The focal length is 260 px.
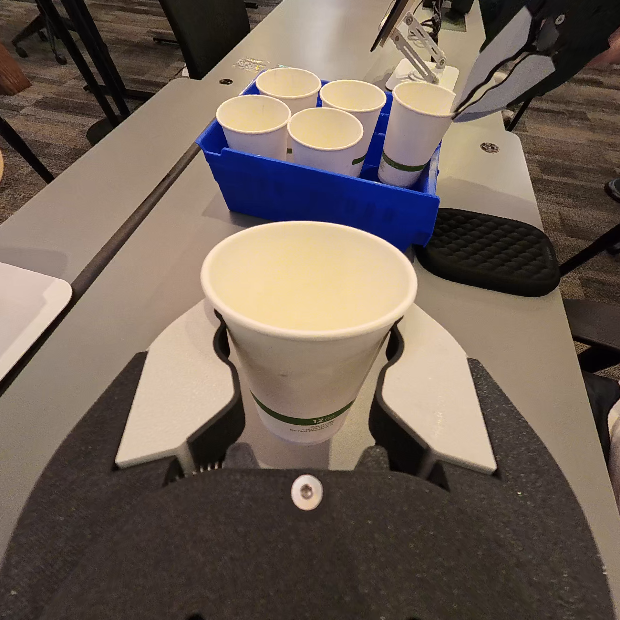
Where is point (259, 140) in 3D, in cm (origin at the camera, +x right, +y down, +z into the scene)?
(-6.0, -20.0, 30.7)

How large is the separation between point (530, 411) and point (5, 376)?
0.537m

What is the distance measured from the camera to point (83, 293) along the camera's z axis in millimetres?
315

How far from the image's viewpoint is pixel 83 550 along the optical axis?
0.045m

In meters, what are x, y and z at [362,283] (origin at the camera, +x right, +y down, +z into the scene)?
(0.028, -0.014, 0.137)

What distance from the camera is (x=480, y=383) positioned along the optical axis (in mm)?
78

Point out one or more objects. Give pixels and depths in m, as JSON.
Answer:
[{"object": "blue bin", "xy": [322, 194], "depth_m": 0.309}, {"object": "grey table", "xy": [140, 268], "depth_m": 0.333}]

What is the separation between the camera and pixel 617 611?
0.196 metres

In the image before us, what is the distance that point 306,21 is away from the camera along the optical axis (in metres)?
0.911

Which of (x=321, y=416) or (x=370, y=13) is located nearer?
(x=321, y=416)

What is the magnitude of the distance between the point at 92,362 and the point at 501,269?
1.595 ft

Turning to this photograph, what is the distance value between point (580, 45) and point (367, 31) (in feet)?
3.191

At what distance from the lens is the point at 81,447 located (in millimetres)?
60

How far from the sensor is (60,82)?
6.663 ft

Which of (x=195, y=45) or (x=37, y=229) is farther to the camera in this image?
(x=195, y=45)

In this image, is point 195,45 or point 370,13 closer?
point 195,45

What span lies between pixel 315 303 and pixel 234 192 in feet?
0.901

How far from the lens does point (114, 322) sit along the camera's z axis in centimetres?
29.6
